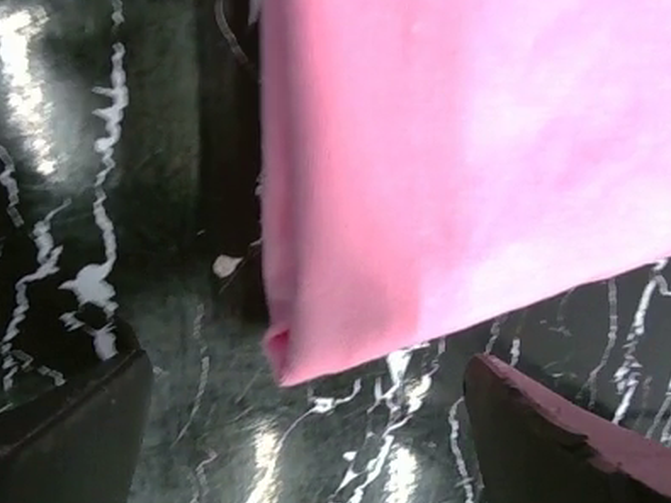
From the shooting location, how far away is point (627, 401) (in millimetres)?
298

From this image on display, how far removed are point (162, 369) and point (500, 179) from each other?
95 millimetres

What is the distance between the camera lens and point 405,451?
21.8 cm

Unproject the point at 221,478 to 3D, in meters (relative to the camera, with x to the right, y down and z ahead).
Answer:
(-0.031, 0.062, 0.176)

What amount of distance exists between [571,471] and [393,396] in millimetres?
118

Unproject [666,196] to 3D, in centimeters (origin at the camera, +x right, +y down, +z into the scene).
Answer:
(10.6, -1.8, 21.7)

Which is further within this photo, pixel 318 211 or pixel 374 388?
pixel 374 388

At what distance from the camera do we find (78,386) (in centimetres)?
11.5

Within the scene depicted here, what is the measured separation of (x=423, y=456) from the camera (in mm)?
225

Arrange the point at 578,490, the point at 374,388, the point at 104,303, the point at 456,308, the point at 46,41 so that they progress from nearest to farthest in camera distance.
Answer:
the point at 578,490, the point at 46,41, the point at 104,303, the point at 456,308, the point at 374,388

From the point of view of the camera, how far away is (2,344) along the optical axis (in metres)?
0.130

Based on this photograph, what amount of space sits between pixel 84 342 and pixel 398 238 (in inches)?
2.89

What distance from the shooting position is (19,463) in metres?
0.084

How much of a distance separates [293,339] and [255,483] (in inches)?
2.38

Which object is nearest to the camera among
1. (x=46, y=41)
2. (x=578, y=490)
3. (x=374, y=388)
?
(x=578, y=490)

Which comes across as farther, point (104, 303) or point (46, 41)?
point (104, 303)

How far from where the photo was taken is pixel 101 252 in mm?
136

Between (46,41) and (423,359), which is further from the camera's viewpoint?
(423,359)

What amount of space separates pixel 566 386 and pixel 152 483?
170 mm

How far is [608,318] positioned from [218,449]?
0.166 m

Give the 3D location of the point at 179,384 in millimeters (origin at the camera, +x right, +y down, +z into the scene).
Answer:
(-38, 32, 158)

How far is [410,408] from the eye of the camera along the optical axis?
0.211 meters

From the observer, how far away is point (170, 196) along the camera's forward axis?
14.0 centimetres
